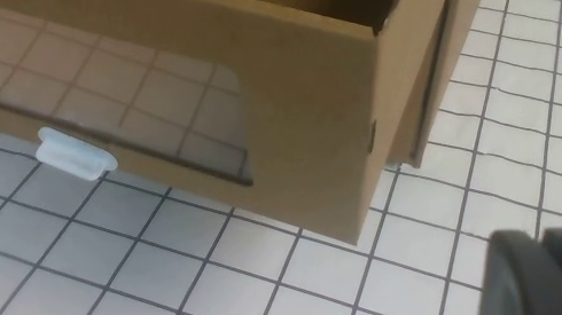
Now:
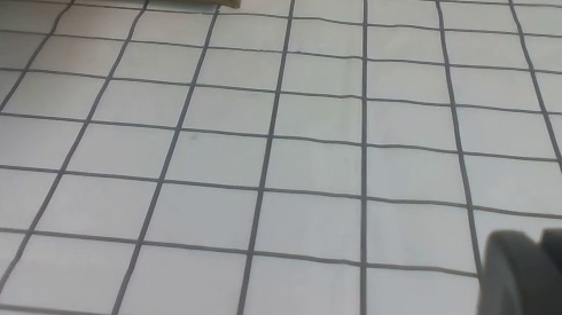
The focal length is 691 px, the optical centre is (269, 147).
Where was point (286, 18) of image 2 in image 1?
[462, 189]
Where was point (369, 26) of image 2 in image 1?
[544, 212]
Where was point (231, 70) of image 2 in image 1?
[406, 245]
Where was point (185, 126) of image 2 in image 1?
[361, 305]
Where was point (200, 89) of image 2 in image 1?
[376, 263]
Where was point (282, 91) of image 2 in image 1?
[452, 279]
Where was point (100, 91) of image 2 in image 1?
[291, 250]
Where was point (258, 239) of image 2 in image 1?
out of view
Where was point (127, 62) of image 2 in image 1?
hidden
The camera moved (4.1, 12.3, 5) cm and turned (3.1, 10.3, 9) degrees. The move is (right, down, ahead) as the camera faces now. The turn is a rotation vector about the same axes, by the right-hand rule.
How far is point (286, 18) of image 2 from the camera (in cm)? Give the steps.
Match in image 1: (462, 189)
Lens distortion: small
Corrected for the turn = (462, 189) rotated by (-3.1, -10.3, -9) degrees = (341, 204)
Shift in y = 204 − 18 = 186 px
Pixels from centre = 204 − 147 = 57 px
Depth = (focal length × move down − pixels from centre × move ahead) ÷ shift = (691 × 12.3 − 57 × 5) ÷ 186 = (8499.3 − 285) ÷ 186 = 8214.3 ÷ 186 = 44.2 cm
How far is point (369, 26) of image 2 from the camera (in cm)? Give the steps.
Match in image 1: (544, 212)
Lens distortion: small
Corrected for the turn = (544, 212) rotated by (-3.1, -10.3, -9) degrees = (419, 213)
Shift in y = 213 − 26 = 187 px
Pixels from centre = 213 − 147 = 66 px
Depth = (focal length × move down − pixels from centre × move ahead) ÷ shift = (691 × 12.3 − 66 × 5) ÷ 187 = (8499.3 − 330) ÷ 187 = 8169.3 ÷ 187 = 43.7 cm
